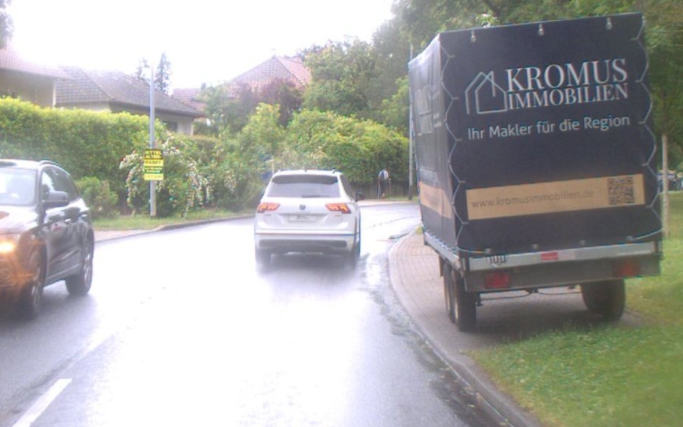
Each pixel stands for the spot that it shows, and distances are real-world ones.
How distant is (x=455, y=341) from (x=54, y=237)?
4744mm

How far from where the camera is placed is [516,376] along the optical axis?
911 centimetres

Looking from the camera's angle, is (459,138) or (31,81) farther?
(31,81)

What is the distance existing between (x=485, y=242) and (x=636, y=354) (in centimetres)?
195

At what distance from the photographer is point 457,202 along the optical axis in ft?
36.9

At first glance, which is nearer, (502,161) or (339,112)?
(502,161)

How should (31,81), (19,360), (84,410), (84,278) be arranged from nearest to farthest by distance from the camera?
(84,410) < (19,360) < (84,278) < (31,81)

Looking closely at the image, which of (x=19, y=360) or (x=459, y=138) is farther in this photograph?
(x=459, y=138)

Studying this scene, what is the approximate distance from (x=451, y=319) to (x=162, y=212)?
81.0 ft

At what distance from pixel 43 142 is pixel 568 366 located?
29.2 meters

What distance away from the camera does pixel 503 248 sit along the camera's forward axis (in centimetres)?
1113

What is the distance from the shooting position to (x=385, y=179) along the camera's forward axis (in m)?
65.9

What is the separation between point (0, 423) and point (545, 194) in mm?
5657

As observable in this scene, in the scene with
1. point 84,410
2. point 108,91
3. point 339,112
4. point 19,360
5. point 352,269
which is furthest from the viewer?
point 339,112

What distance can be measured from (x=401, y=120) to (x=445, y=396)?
59.4 metres

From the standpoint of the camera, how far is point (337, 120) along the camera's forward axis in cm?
6641

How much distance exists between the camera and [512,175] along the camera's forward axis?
435 inches

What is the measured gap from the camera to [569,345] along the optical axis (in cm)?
1034

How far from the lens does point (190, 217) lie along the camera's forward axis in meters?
36.9

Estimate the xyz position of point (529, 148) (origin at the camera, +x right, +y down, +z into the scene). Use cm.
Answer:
(169, -56, 1106)

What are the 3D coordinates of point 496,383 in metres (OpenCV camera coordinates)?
(1.15, 1.21, 9.18)

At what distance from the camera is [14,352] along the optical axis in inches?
406

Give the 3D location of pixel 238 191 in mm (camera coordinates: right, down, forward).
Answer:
(-3556, -734, 41720)
